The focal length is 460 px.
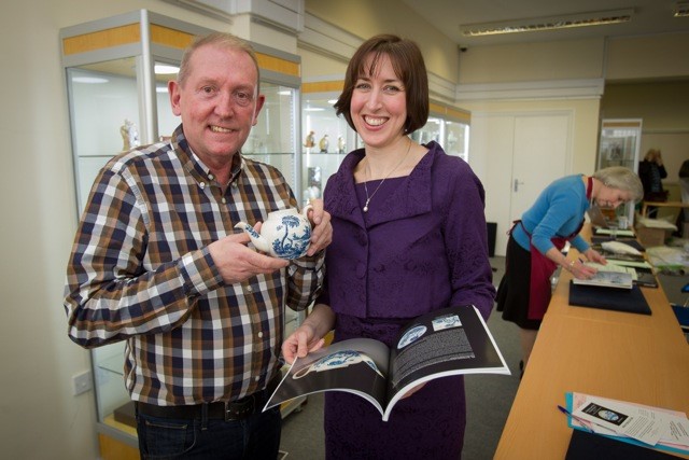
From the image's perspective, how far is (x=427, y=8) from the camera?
18.3 ft

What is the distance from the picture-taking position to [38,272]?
6.57ft

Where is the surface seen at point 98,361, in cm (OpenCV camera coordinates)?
(-120, 64, 222)

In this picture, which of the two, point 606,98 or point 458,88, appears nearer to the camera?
point 458,88

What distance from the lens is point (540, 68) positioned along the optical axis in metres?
7.21

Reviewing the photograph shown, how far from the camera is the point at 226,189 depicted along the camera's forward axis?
1256 mm

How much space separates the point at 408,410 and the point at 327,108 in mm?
2698

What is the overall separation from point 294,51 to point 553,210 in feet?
6.86

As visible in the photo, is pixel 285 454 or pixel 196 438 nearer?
pixel 196 438

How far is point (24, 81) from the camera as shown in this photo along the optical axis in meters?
1.88

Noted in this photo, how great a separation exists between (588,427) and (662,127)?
10306 mm

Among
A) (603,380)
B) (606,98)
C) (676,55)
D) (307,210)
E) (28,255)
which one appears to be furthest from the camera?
(606,98)

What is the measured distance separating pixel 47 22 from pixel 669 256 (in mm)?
7485

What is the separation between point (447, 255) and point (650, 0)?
19.4 ft

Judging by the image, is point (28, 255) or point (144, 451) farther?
point (28, 255)

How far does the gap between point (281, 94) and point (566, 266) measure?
1.89 meters

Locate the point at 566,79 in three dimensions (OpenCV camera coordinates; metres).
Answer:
(3.44, -2.33, 7.05)

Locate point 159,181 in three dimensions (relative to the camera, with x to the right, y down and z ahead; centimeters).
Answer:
(-46, -12, 113)

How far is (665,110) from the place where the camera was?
9219 millimetres

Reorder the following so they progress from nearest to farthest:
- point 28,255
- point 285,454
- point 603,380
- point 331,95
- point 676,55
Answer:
point 603,380, point 28,255, point 285,454, point 331,95, point 676,55

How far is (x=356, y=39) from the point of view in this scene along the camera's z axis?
4.50 meters

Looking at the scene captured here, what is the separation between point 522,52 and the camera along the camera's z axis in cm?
727

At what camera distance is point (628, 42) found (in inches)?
272
